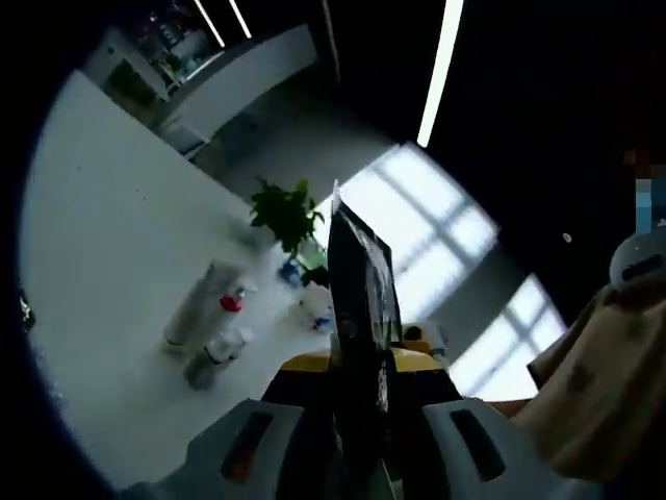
Am I right that the pale tube near column 197, row 302 is closer to the camera than the flat dark sachet near column 362, row 302, or not? Format: JSON
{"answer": false}
Find the depth of the green potted plant near column 286, row 215. [m] Format: JSON
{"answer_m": 0.94}
Determine the additional camera distance of pixel column 423, row 313 over the red-capped bottle near column 231, row 303. [m] Format: JSON
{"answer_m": 1.93}
Depth-wise, which is further back, pixel column 287, row 223 or pixel column 401, row 165? Format: JSON
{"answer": "pixel column 401, row 165"}
From where this photo was taken, how far away is pixel column 308, row 156 (m)? Format: JSON
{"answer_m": 2.51}
How distant is the red-capped bottle near column 231, row 303 from the pale tube near column 197, row 302 (m)? Format: JSON
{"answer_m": 0.07}
Please report the distance between the lens and pixel column 491, row 293. [m] Format: JSON
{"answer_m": 2.14}
